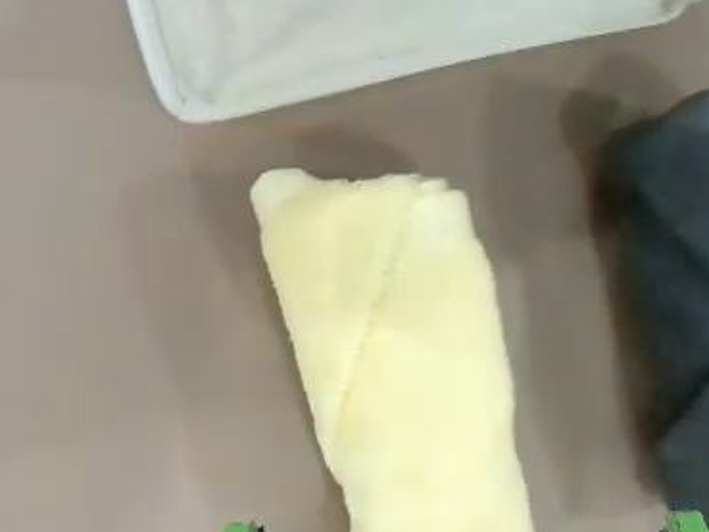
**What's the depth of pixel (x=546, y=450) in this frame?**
Somewhere near 12.4 inches.

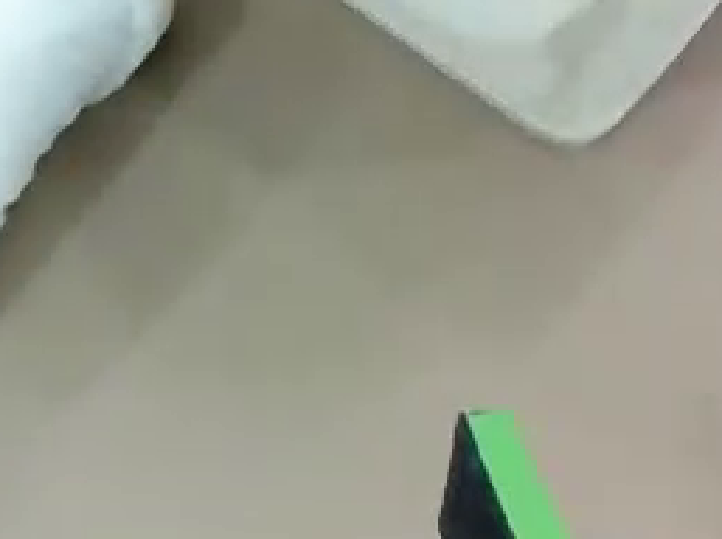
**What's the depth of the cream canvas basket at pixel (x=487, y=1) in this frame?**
Somewhere near 13.0 inches.

